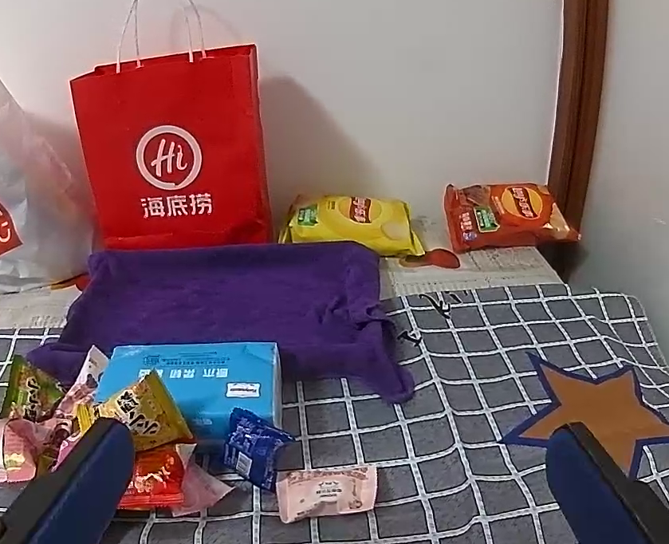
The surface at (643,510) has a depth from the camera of 6.8 centimeters.
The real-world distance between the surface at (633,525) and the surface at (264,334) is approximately 46.7 centimeters.
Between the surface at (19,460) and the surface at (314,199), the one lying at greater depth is the surface at (314,199).
